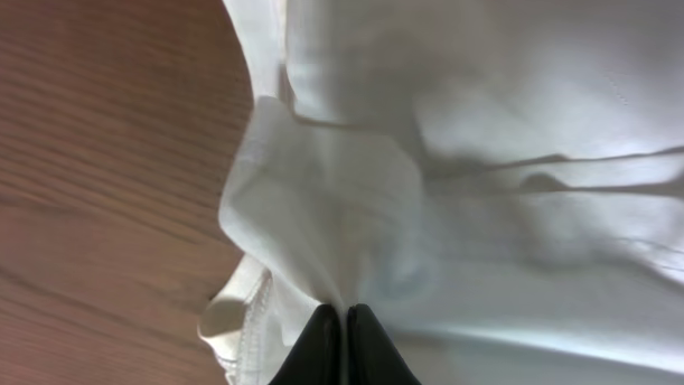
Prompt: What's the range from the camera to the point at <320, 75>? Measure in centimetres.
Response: 11.9

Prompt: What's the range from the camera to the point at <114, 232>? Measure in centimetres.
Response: 16.8

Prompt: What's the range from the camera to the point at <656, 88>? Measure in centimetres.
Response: 10.3

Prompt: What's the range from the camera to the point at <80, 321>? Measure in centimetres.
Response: 20.6

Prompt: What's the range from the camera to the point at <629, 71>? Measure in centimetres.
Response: 10.3

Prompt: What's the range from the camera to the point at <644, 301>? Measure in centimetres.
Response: 13.4

